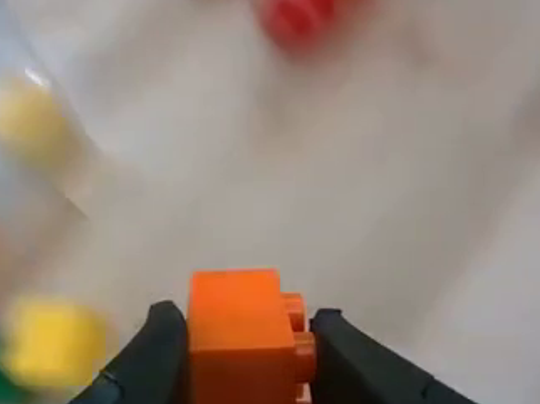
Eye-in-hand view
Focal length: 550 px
left or right: which way should the yellow cube at column 52, row 351 move to be centred horizontally in the shot? -> right
Is the yellow cube at column 52, row 351 wider than 2 centimeters in width? -> yes
